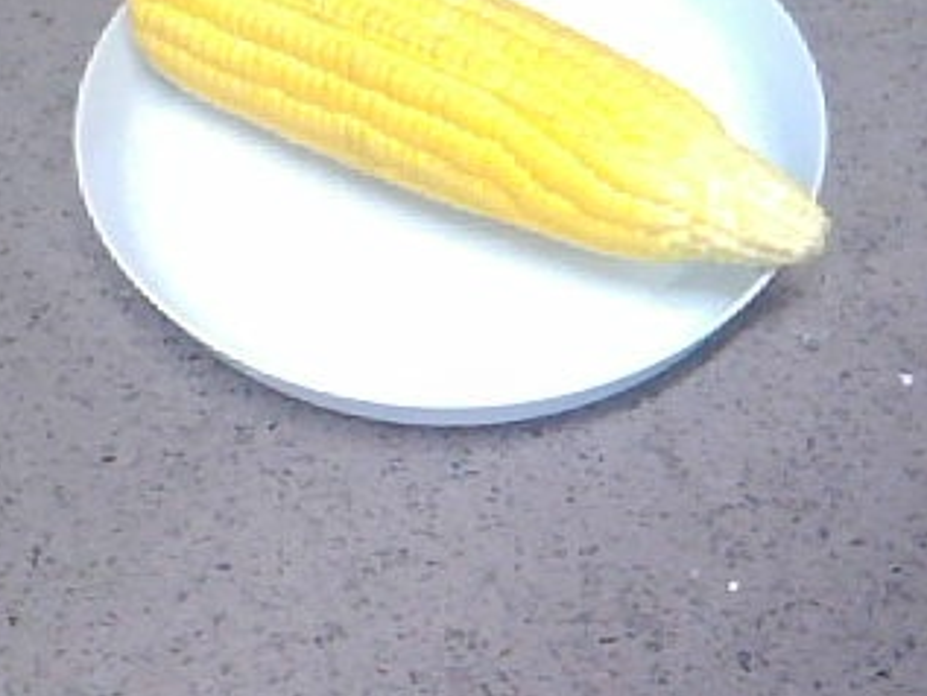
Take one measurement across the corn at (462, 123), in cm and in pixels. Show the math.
Real size ≈ 4.6 cm
Opposite edges: (430, 198), (514, 5)
Apparent size = √((514 - 430)² + (198 - 5)²) = 210 px
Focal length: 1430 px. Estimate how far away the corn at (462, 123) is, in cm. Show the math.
Distance = focal length · real size / apparent size = 1430 · 4.6 / 210 = 31.3 cm
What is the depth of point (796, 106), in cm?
36.1
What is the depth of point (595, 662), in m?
0.302
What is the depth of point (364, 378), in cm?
33.1
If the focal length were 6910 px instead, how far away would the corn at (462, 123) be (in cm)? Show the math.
Distance = focal length · real size / apparent size = 6910 · 4.6 / 210 = 151.4 cm
